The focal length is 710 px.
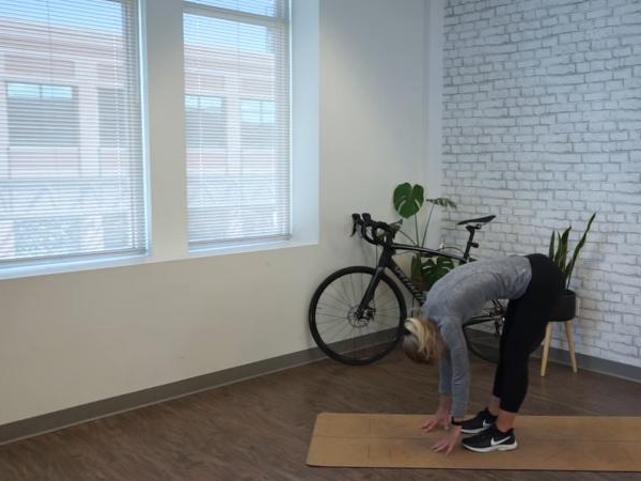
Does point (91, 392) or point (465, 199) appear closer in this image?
point (91, 392)

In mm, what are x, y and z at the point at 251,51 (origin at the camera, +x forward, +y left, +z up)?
(5111, 490, 1347)

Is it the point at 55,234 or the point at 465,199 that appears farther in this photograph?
the point at 465,199

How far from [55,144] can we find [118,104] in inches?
18.4

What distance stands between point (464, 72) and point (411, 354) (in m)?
3.20

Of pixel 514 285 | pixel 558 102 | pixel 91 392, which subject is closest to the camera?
pixel 514 285

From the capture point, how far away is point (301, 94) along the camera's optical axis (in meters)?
5.27

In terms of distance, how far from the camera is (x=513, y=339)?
11.6ft

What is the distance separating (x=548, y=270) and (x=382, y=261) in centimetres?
190

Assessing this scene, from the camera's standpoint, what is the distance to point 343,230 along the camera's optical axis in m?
5.43

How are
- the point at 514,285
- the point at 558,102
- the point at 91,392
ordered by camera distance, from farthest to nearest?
the point at 558,102 > the point at 91,392 > the point at 514,285

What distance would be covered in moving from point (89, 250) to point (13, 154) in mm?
706

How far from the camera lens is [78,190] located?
4.28 meters

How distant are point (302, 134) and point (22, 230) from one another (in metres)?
2.09

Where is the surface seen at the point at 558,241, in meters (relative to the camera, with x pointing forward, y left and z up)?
(5.21, -1.77, 0.00)

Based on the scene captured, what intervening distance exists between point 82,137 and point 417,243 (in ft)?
8.96

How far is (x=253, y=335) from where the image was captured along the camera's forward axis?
4933 millimetres

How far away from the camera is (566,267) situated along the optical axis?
16.4 ft

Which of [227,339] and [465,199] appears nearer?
[227,339]

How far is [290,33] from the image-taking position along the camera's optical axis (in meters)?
5.31

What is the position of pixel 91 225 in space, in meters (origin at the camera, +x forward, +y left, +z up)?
(4.36, 1.37, 0.09)

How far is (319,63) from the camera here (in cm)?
512

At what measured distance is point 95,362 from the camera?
13.6ft
